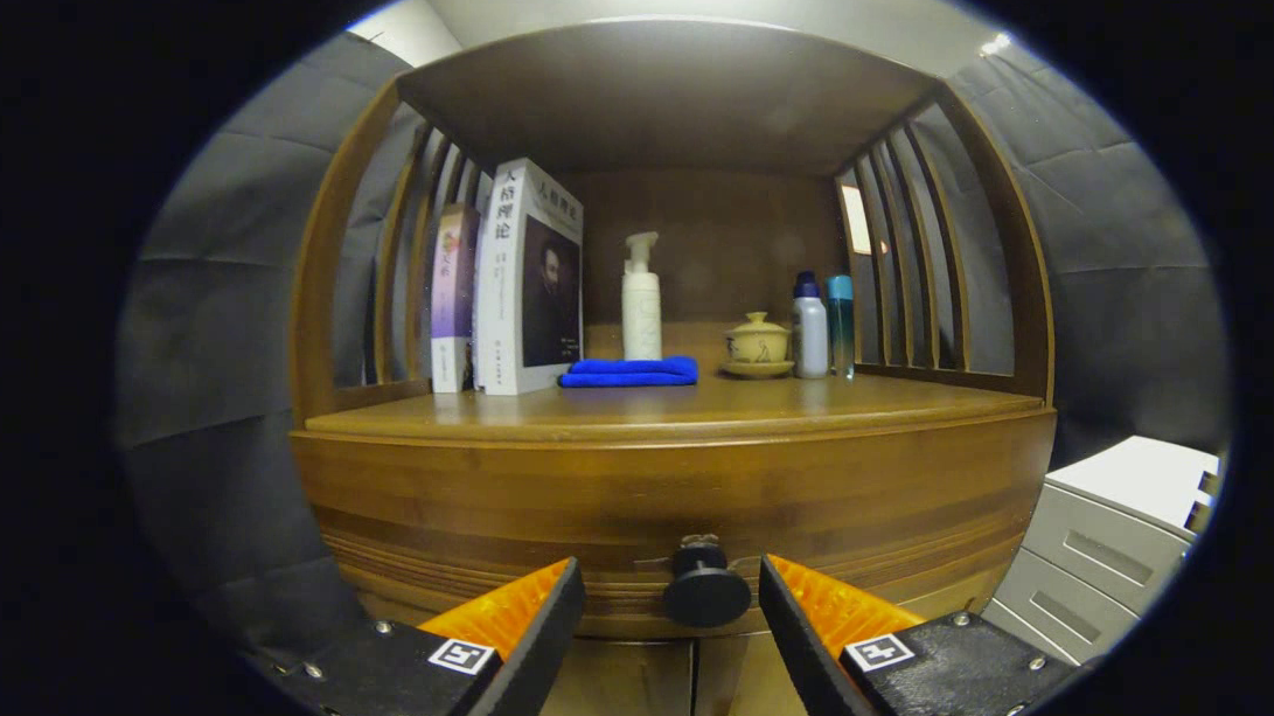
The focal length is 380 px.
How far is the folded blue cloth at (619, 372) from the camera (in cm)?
37.7
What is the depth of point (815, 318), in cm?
39.7
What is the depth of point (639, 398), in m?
0.28
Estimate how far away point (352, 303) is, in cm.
61.7
